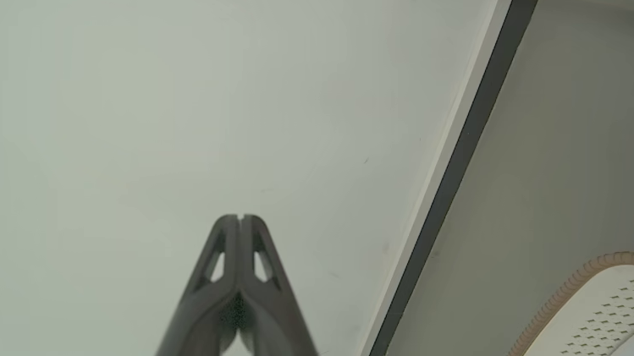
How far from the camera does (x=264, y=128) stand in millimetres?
711

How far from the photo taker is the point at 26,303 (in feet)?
2.55

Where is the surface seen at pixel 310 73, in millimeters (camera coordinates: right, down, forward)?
(-14, -168, 682)

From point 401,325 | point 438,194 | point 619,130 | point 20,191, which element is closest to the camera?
point 619,130

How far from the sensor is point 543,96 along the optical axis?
2.262 ft

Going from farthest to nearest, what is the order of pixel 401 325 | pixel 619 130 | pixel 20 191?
pixel 401 325
pixel 20 191
pixel 619 130

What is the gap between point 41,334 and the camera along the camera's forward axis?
32.54 inches

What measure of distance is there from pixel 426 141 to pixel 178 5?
0.48 meters

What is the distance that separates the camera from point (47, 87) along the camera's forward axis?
0.59m

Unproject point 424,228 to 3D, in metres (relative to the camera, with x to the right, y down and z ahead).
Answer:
(0.212, 0.104, 0.885)

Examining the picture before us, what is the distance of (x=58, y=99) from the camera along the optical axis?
1.984 feet

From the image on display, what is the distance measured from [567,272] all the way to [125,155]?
0.69 meters

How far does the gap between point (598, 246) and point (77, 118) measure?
0.77m

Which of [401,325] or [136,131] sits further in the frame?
[401,325]

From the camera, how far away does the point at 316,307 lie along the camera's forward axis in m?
0.95

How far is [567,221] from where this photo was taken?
62.7cm

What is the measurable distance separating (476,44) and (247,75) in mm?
372

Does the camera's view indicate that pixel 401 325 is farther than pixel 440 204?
Yes

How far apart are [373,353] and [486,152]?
574mm

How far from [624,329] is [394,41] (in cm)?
47.8

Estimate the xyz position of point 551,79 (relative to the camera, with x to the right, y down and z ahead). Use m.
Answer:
(0.339, -0.143, 0.678)

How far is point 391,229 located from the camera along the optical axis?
88.4 centimetres
